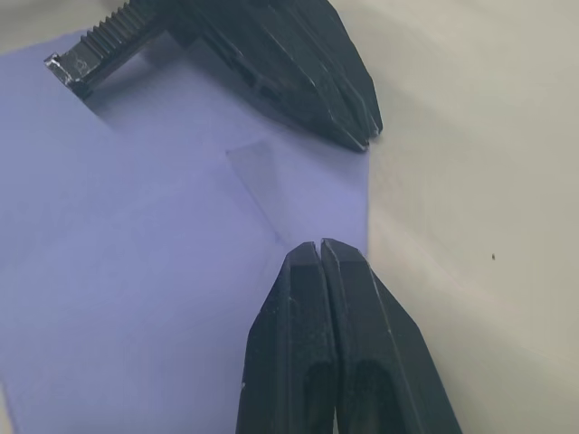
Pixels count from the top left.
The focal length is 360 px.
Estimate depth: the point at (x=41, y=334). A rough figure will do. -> roughly 3 in
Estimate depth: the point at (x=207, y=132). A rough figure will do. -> roughly 5 in
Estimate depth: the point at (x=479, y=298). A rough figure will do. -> roughly 4 in
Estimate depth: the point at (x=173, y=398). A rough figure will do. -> roughly 3 in
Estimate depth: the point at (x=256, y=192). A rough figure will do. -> roughly 4 in
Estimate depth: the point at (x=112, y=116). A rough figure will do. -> roughly 5 in
